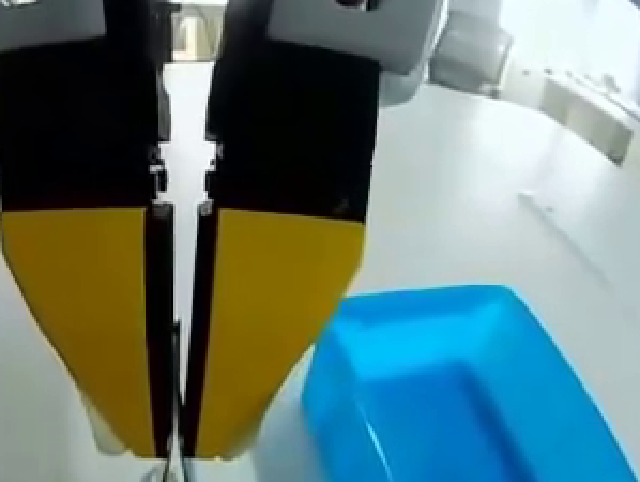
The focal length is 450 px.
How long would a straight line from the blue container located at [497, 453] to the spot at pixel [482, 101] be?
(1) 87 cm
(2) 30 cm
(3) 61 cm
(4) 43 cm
(1) 87 cm
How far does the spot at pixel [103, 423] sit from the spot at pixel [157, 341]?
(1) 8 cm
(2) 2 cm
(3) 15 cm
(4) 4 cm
(2) 2 cm
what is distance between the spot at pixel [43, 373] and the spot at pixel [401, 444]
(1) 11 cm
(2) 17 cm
(2) 17 cm
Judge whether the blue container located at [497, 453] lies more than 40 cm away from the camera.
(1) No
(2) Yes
(1) No
